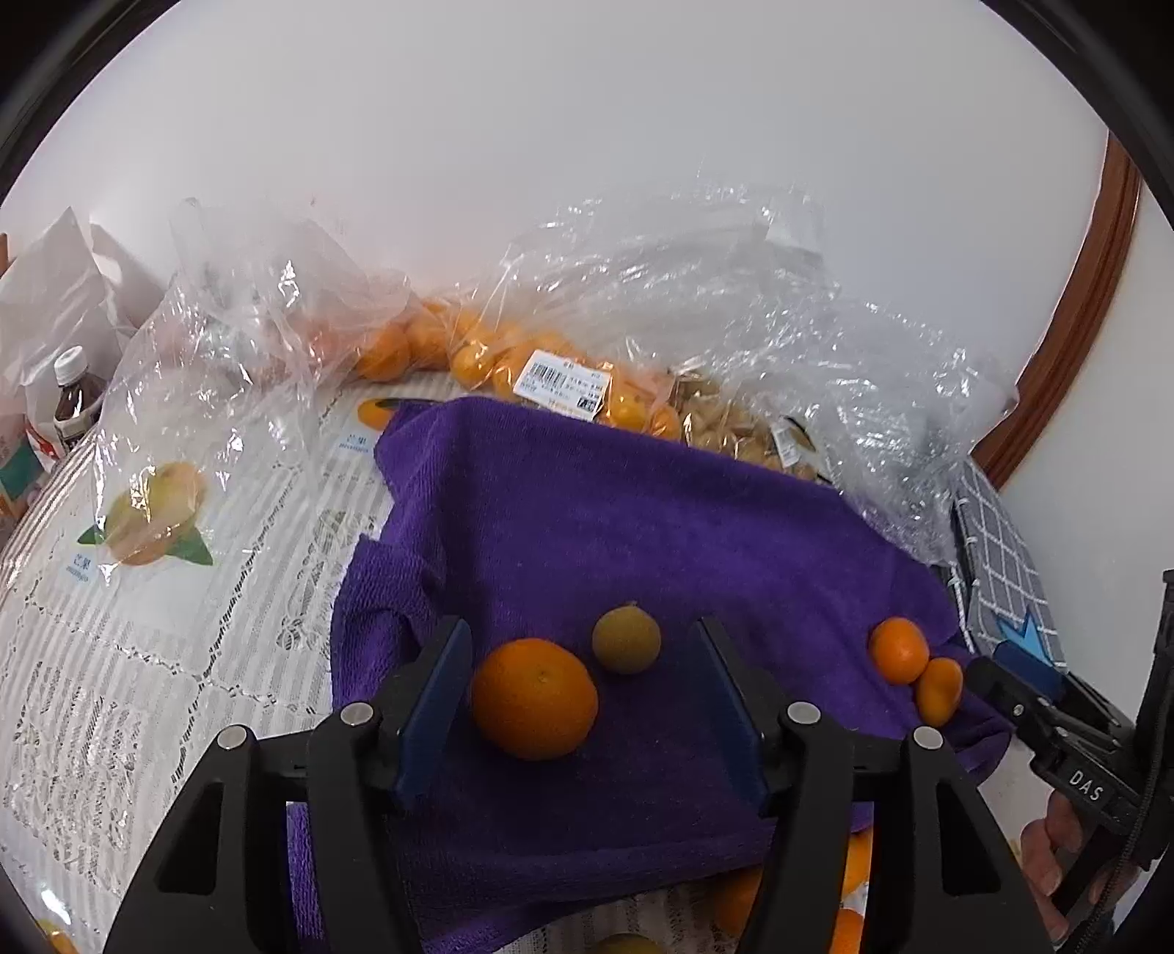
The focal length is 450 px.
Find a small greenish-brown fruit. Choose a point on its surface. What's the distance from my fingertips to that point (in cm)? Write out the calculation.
Where the fingertips would meet: pixel (579, 626), depth ~ 13.1 cm
Small greenish-brown fruit: pixel (626, 641), depth ~ 15.9 cm
Ahead = object depth - fingertip depth = 15.9 - 13.1 = 2.8 cm
Right of the fingertips ~ 1.7 cm
Down from the fingertips ~ 1.4 cm
Straight-line distance = sqrt(ahead**2 + right**2 + down**2) = sqrt(2.8**2 + 1.7**2 + 1.4**2) = 3.6 cm
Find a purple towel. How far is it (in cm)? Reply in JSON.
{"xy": [631, 514], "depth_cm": 24.6}
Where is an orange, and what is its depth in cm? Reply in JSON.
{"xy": [533, 698], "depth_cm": 12.5}
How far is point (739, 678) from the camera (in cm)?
8.5
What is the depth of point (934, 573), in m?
0.254
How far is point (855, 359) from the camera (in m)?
0.292
